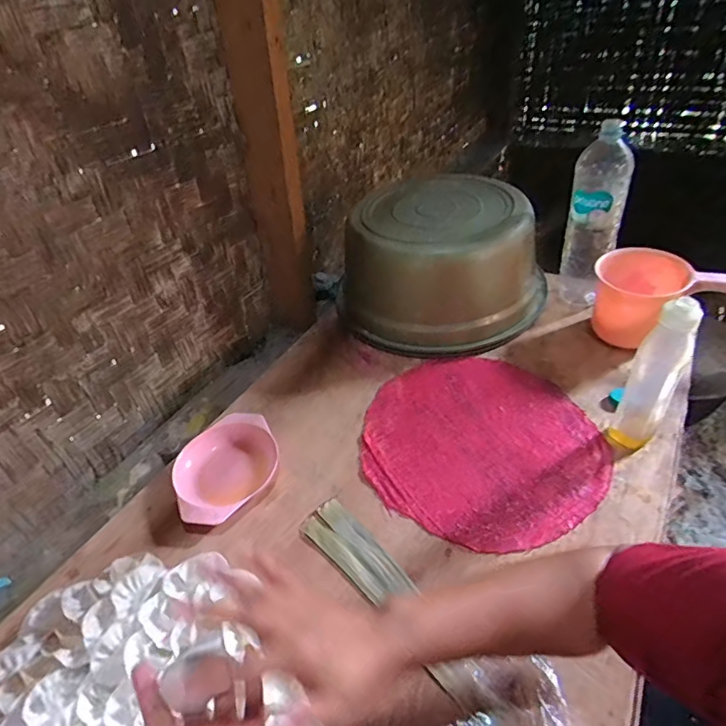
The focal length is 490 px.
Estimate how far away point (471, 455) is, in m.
0.717
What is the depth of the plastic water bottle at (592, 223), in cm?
84.9
